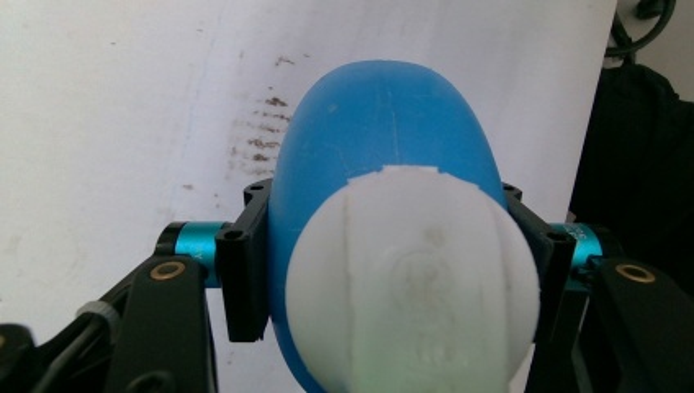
How much extra depth does the point at 676,118 have over the white cap seen at 410,277?
=> The offset in depth of the point at 676,118 relative to the white cap seen at 410,277 is 315 mm.
Along the viewing direction, how far away is the point at 215,151?
=> The point at 215,151 has a depth from the camera of 278 mm.
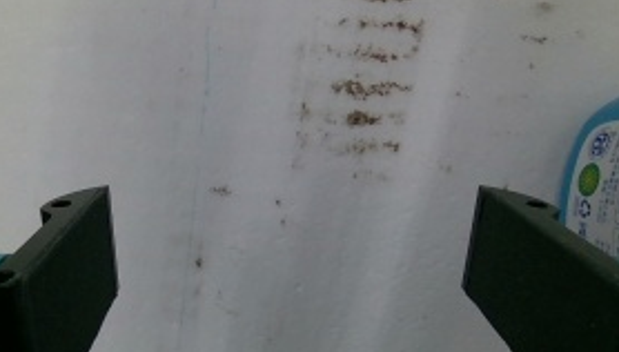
Along the viewing direction, how far away is the point at 221,23?
=> The point at 221,23 has a depth from the camera of 187 mm.
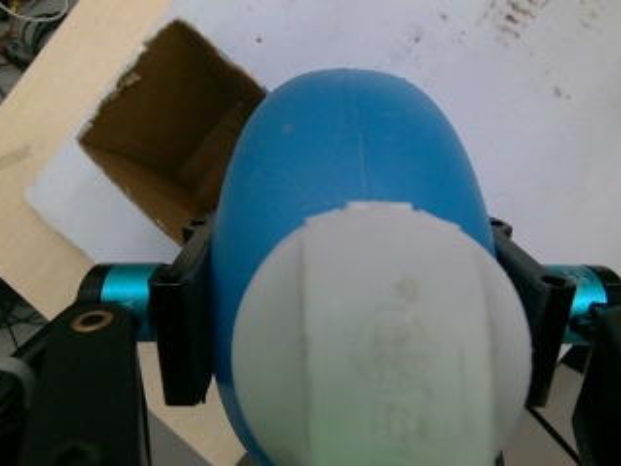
Along the viewing direction, how far away is the point at 191,387?
=> The point at 191,387 has a depth from the camera of 84 mm.
